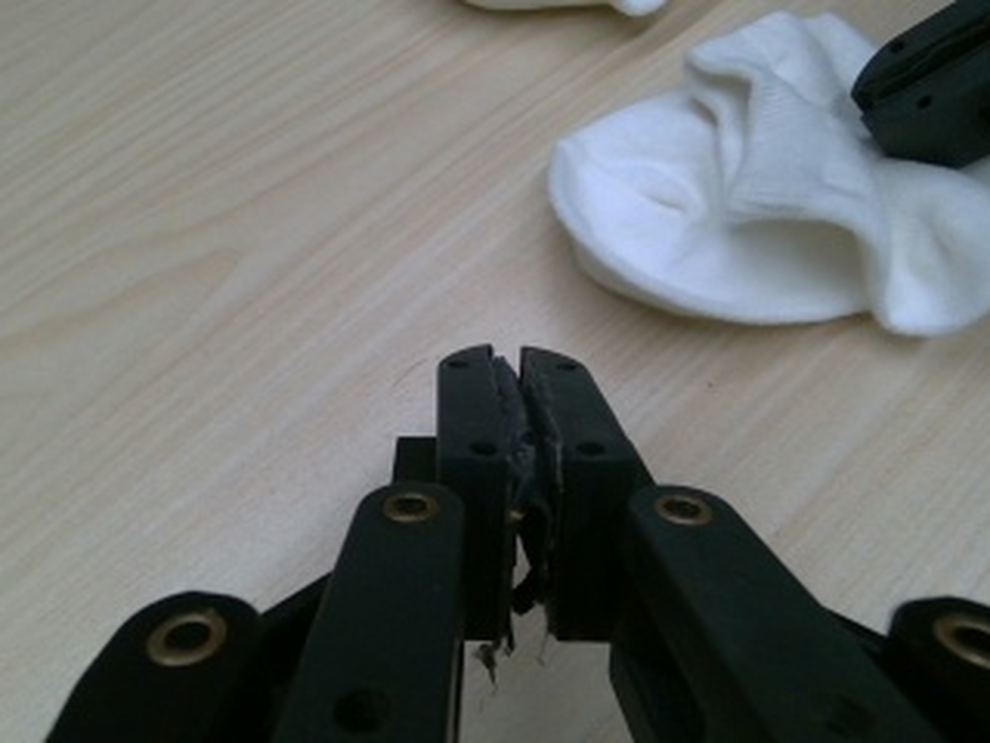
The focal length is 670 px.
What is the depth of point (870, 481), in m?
0.123
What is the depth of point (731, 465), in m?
0.128
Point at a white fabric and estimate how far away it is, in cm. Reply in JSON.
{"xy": [740, 215], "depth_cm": 13.7}
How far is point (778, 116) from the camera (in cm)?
14.5
